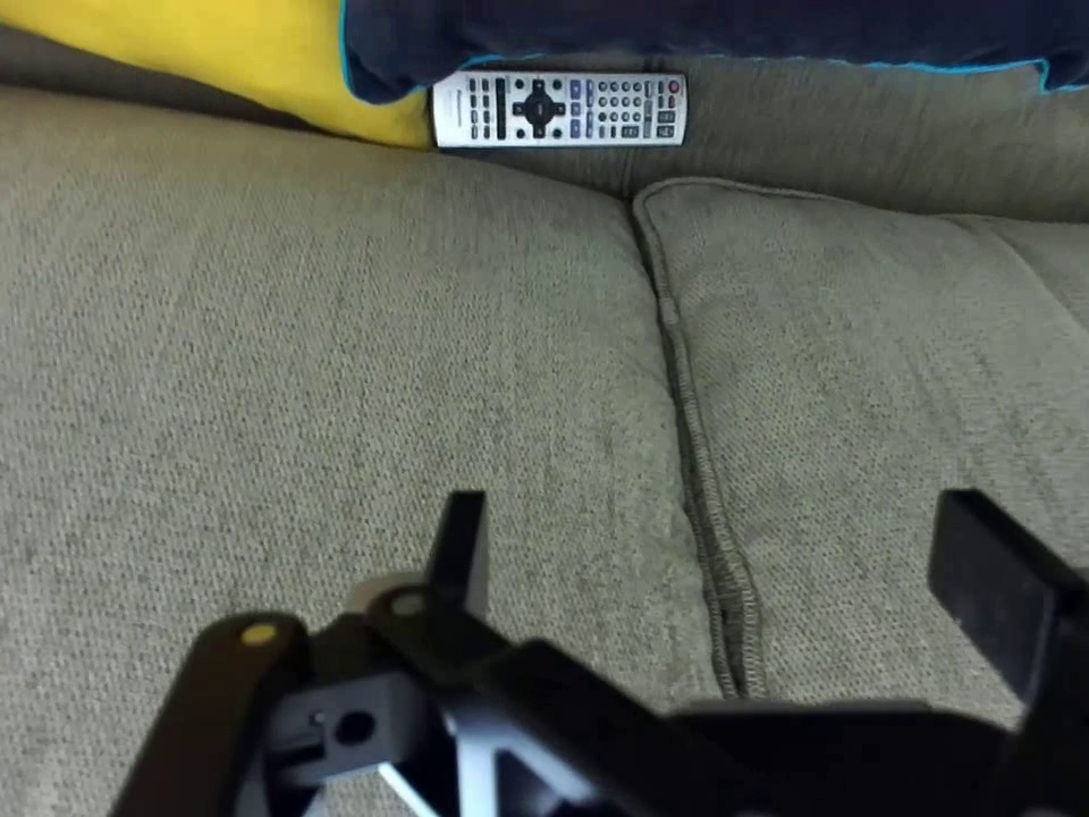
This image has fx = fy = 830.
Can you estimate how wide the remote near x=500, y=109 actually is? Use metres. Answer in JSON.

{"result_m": 0.050}

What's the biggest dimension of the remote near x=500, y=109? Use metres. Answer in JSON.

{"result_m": 0.192}

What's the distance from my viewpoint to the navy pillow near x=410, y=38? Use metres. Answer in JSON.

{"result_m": 0.424}

